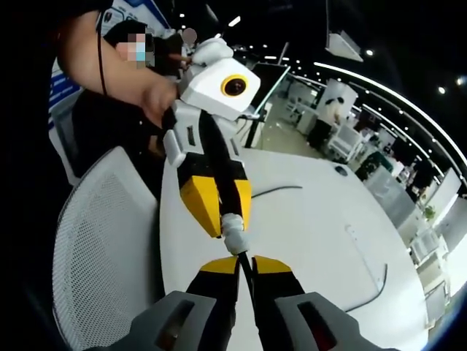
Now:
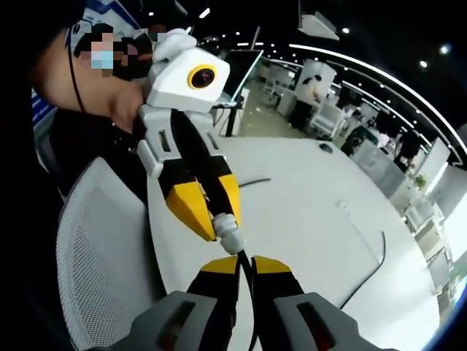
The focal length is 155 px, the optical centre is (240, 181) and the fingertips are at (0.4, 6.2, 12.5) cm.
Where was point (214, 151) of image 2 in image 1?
[234, 156]
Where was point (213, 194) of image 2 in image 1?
[225, 199]
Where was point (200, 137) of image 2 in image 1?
[223, 140]
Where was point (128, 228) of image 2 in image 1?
[137, 222]
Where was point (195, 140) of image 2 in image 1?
[218, 142]
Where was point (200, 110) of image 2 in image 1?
[227, 117]
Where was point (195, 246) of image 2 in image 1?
[198, 248]
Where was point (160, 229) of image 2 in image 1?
[168, 227]
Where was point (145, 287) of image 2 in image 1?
[145, 287]
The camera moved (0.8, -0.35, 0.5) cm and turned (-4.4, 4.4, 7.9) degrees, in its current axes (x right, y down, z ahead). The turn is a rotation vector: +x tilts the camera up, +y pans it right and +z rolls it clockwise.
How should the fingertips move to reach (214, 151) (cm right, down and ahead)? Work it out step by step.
In image 1: (234, 156)
Lens distortion: small
Corrected for the turn = (234, 156) rotated by (4.4, -4.4, -7.9) degrees = (218, 145)
Parallax in y = 145 - 151 = -6 px, too small to triangulate
Depth by eye: about 14.7 cm
Right of the camera = (x - centre x) * depth / focal length = (214 - 240) * 14.7 / 155 = -2.5 cm
Down from the camera = (y - centre y) * depth / focal length = (151 - 181) * 14.7 / 155 = -2.8 cm
From the fingertips = (right, down, depth) - fingertips = (-2.5, -2.8, 14.7) - (0.4, 6.2, 12.5) = (-2.9, -9.0, 2.2) cm
If I closed now, would that point be between the fingertips? no
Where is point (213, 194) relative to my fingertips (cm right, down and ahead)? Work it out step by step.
In image 1: (225, 199)
Lens distortion: small
Corrected for the turn = (225, 199) rotated by (4.4, -4.4, -7.9) degrees = (215, 190)
Parallax in y = 190 - 194 = -4 px, too small to triangulate
Depth by eye: about 13.3 cm
Right of the camera = (x - centre x) * depth / focal length = (213 - 240) * 13.3 / 155 = -2.3 cm
Down from the camera = (y - centre y) * depth / focal length = (194 - 181) * 13.3 / 155 = 1.1 cm
From the fingertips = (right, down, depth) - fingertips = (-2.3, 1.1, 13.3) - (0.4, 6.2, 12.5) = (-2.7, -5.1, 0.8) cm
If I closed now, would that point be between the fingertips? no
